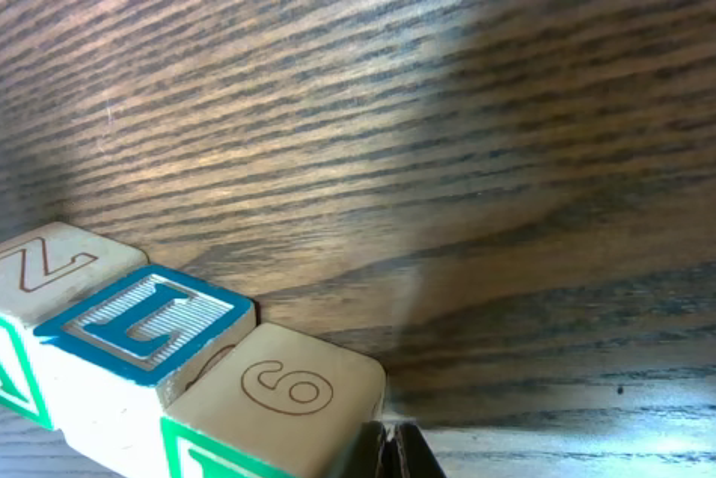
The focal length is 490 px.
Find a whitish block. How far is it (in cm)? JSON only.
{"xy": [131, 344], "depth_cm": 8.8}
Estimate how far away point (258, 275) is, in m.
0.101
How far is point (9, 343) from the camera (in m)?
0.092
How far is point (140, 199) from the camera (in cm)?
10.4
